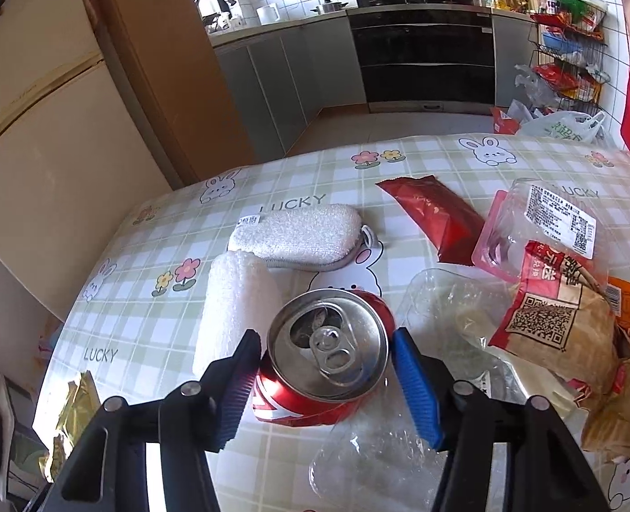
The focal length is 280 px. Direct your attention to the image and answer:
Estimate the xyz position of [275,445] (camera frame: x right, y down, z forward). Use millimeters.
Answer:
(-31, 139, 169)

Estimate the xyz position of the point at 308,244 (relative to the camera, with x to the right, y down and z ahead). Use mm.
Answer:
(-6, -11, 276)

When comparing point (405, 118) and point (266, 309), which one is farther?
point (405, 118)

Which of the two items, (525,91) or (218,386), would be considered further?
(525,91)

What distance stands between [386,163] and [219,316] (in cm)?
30.7

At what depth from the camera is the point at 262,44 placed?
104.6cm

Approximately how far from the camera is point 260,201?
1.285 feet

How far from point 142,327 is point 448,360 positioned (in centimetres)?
33.1

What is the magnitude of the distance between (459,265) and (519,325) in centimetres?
12.2

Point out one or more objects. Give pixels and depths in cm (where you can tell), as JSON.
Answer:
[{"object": "checked tablecloth", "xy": [146, 320], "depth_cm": 29.3}, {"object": "white knit roll", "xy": [236, 311], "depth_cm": 20.2}, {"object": "labelled clear tray", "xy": [548, 221]}, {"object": "dented red drink can", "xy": [326, 342], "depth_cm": 10.3}, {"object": "white sponge", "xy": [299, 236], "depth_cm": 28.5}, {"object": "dark red wrapper", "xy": [435, 216], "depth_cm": 24.1}]

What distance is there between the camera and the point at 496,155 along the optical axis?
13.22 inches

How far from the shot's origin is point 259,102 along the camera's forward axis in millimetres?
1116

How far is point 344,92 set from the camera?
1.712m

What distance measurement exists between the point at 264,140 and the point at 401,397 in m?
1.245

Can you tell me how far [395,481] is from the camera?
0.431 feet

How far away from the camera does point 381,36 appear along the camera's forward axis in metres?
1.307

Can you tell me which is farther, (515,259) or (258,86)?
(258,86)

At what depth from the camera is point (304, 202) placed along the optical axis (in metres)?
0.359
